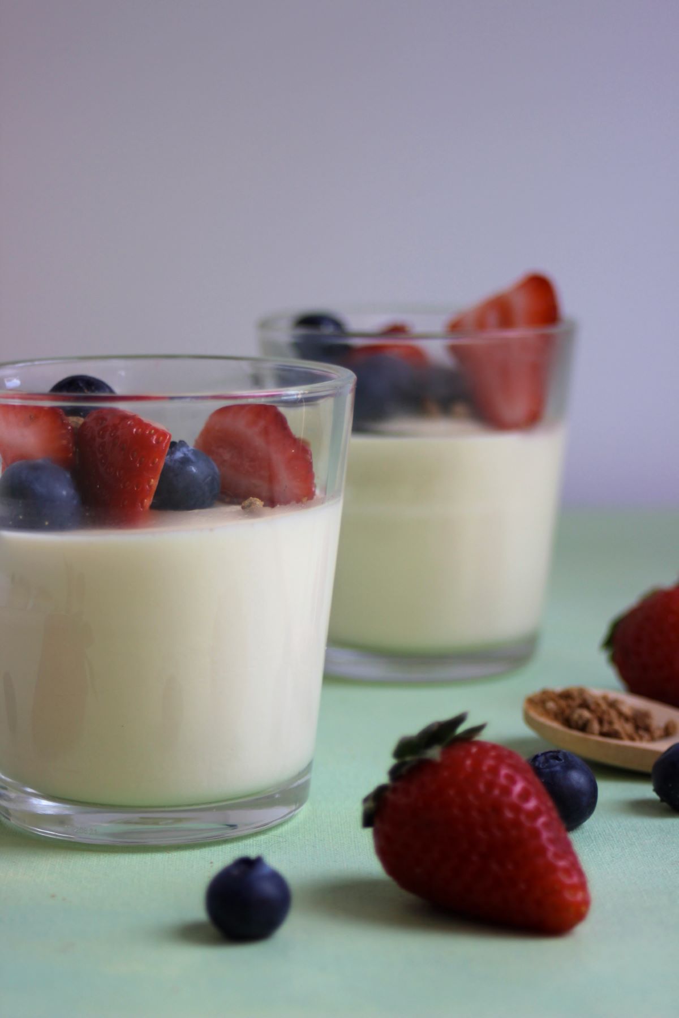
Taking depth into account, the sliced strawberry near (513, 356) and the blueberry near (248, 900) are 17.2 centimeters apart.
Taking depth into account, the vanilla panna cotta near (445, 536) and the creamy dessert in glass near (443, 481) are 1.4 centimeters apart.
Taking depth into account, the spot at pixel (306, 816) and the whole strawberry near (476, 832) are 5.7 centimeters apart.
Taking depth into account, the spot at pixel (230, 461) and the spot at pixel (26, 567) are 4.3 centimeters apart.
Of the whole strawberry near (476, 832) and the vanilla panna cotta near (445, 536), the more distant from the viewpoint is the vanilla panna cotta.
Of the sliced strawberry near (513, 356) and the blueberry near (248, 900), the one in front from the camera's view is the blueberry.
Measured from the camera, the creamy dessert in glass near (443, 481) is 44.7 centimeters away.
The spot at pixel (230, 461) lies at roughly 35.1 centimeters from the camera.
